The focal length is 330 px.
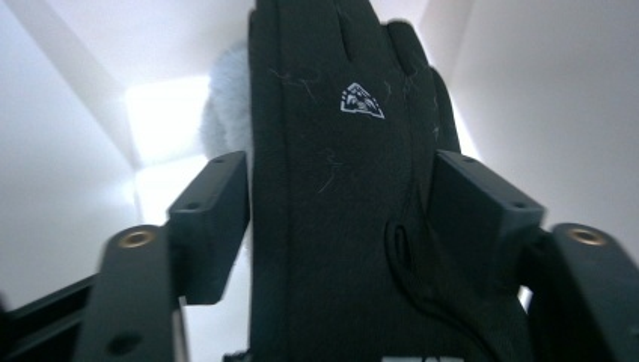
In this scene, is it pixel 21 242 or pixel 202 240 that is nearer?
pixel 202 240

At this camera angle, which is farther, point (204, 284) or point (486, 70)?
point (486, 70)

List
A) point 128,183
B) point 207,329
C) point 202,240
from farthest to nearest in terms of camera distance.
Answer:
point 128,183
point 207,329
point 202,240

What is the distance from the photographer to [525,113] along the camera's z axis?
22.6 centimetres

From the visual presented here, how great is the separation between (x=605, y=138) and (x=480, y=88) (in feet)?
0.298

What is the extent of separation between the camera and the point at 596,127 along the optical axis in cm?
22.6

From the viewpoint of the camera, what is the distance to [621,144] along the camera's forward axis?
22.2 cm

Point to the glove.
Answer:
(332, 227)

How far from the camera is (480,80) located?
0.233 meters

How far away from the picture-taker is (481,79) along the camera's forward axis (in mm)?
233

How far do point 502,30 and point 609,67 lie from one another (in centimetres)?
8.2

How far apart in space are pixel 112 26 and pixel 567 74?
0.300 metres

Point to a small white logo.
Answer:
[360, 100]

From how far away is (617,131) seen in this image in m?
0.225

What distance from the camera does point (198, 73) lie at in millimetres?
213

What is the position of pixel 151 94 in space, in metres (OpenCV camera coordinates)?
(-0.109, -0.056, 0.211)

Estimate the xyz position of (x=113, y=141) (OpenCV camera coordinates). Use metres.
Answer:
(-0.122, -0.024, 0.192)

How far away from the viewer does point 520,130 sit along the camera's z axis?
0.222 meters

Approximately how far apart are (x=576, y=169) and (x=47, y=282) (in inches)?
12.67
